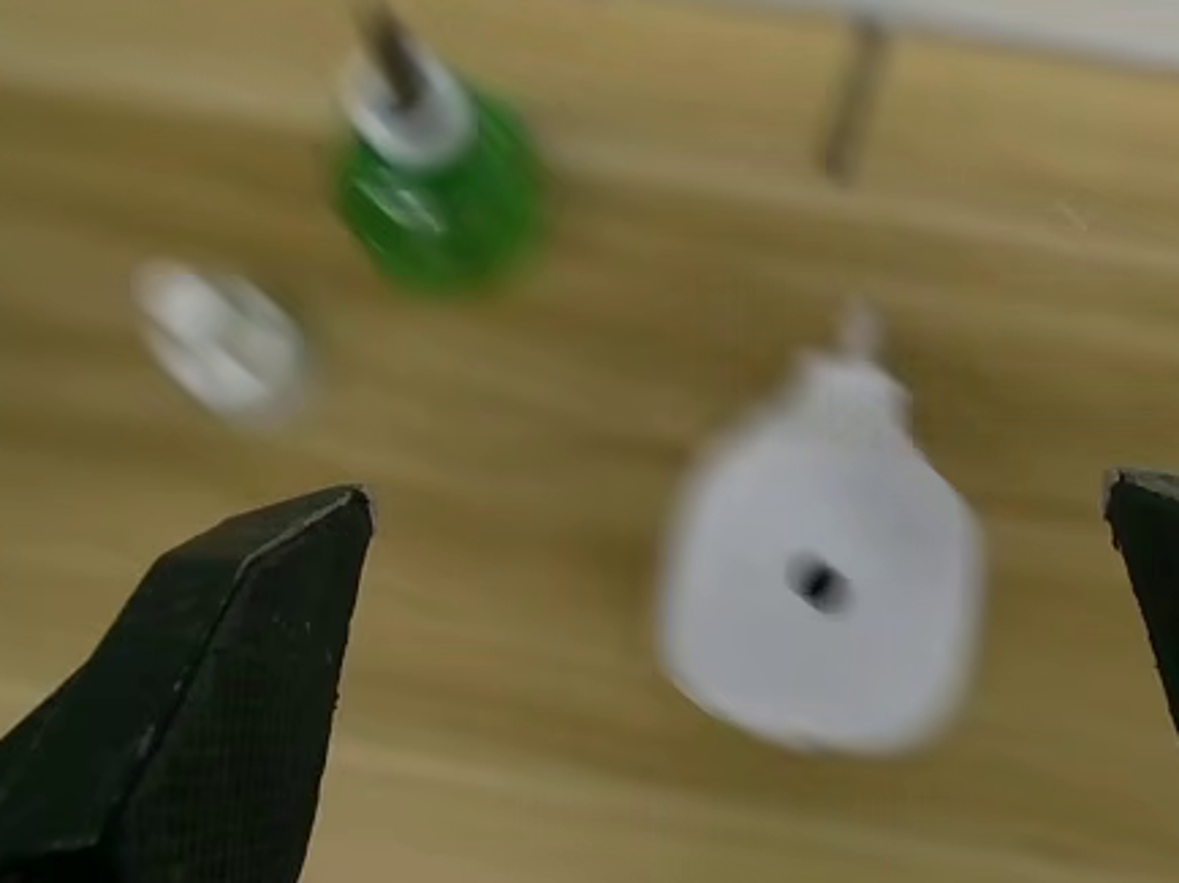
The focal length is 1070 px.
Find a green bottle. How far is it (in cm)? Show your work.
Location: (438, 186)
Edges: (365, 239), (481, 92)
Span in pixels = √((481 - 365)² + (239 - 92)²) = 187 px
Physical span ≈ 3.9 cm
Distance from the camera = focal length × physical span / span in pixels = 1070 × 3.9 / 187 = 22.3 cm
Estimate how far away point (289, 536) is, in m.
0.082
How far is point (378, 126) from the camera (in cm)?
20.0
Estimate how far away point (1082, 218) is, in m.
0.268
